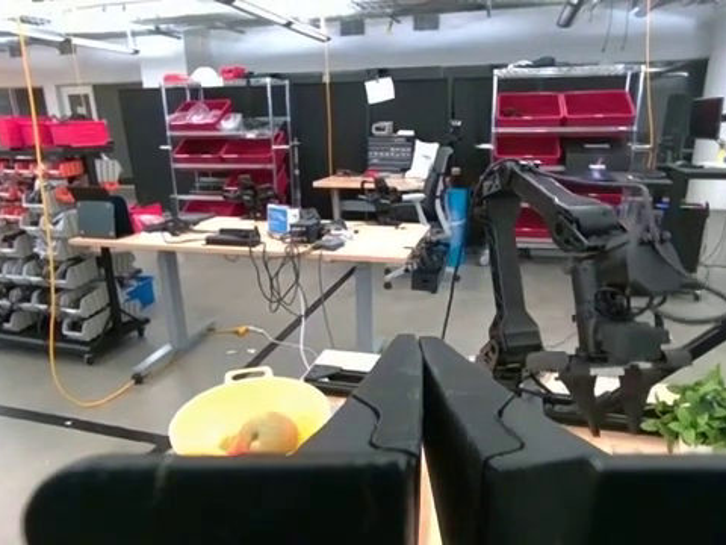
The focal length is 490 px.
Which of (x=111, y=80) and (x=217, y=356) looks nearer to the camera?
(x=217, y=356)

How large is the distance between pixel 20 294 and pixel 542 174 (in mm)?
3126

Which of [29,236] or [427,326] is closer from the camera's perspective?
[29,236]

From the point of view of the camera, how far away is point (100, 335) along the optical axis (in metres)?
2.924

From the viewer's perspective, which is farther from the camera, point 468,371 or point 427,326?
point 427,326

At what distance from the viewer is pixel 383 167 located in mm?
4888

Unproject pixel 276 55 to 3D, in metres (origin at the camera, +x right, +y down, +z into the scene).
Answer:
(-0.918, -2.296, 5.206)

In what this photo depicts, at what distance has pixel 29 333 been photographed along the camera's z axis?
9.673ft

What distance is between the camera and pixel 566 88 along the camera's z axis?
4237 millimetres

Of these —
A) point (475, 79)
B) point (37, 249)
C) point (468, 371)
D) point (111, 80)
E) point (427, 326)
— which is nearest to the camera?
point (468, 371)

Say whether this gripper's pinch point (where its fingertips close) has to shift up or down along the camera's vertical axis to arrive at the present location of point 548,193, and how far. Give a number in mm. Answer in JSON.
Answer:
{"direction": "up", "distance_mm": 129}

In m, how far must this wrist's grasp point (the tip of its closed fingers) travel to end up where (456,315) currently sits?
3.443

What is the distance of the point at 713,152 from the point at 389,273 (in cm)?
263.4

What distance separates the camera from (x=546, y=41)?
15.308ft

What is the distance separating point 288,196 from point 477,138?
1997 millimetres

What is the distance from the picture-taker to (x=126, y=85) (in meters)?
5.359

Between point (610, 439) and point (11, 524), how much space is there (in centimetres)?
199.7

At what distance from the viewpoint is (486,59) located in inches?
190.32

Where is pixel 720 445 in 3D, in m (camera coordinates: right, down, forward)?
(0.465, 0.225, 0.616)

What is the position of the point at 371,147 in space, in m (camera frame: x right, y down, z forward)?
(0.086, -1.244, 4.901)

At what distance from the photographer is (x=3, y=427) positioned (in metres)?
2.287

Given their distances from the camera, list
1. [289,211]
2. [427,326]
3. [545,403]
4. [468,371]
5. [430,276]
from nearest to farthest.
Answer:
[468,371] < [545,403] < [430,276] < [289,211] < [427,326]

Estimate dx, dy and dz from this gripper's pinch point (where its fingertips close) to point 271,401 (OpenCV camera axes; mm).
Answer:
(-113, 122, 428)

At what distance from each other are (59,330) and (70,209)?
745mm

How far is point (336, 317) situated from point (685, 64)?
12.646 feet

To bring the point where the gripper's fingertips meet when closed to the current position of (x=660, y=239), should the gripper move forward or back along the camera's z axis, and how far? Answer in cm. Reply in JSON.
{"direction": "forward", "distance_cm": 41.6}

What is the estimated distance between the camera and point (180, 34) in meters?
5.287
